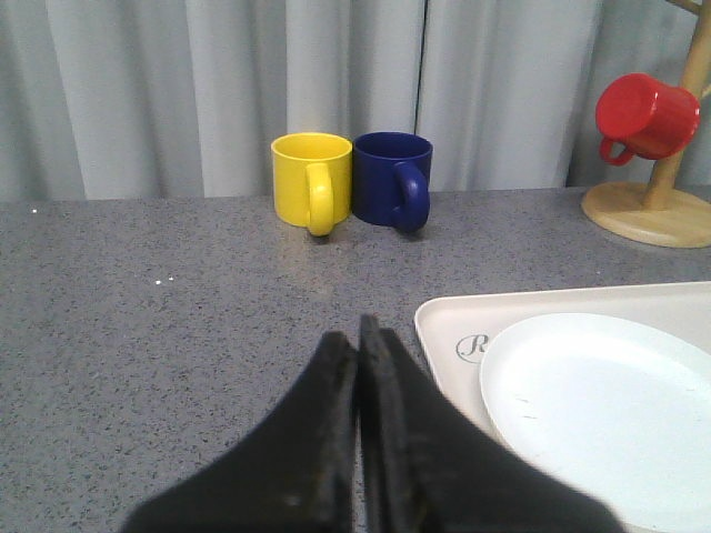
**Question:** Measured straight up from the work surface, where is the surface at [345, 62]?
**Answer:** It's 154 millimeters up.

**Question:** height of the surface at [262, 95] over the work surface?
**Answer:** It's 116 millimeters up.

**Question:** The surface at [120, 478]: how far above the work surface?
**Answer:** It's 0 millimeters up.

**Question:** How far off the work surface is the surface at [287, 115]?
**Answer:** Its height is 97 millimeters.

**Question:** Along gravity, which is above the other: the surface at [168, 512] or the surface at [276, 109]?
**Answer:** The surface at [168, 512] is higher.

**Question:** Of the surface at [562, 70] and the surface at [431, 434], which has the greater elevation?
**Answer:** The surface at [431, 434] is higher.

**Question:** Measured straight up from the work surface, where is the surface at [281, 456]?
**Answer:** Its height is 223 millimeters.

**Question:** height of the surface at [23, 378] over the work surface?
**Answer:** It's 0 millimeters up.

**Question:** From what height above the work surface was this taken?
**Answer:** The camera is at 282 millimeters.

